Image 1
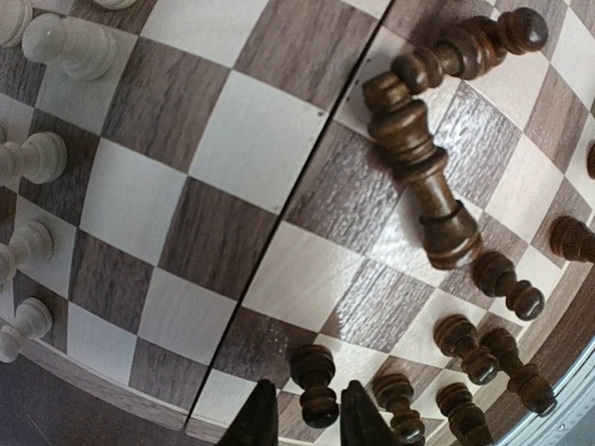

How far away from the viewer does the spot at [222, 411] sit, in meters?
0.111
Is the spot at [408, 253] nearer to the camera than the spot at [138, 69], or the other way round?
spot at [138, 69]
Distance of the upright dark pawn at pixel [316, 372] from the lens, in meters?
0.093
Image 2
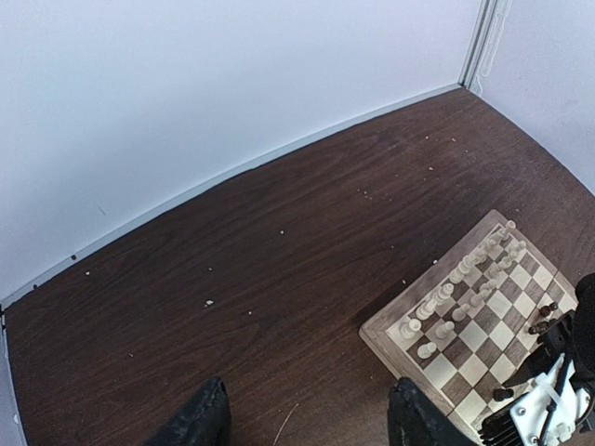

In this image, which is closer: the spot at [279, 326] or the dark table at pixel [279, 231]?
spot at [279, 326]
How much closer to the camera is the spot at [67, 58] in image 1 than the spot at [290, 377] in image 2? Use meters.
0.276
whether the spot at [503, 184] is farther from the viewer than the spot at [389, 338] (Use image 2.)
yes
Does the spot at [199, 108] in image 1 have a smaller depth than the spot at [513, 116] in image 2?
yes
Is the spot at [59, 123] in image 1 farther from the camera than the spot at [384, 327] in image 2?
no
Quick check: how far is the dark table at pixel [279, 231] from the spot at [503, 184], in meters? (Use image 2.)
0.408
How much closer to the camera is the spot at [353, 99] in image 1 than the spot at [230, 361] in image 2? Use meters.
0.261
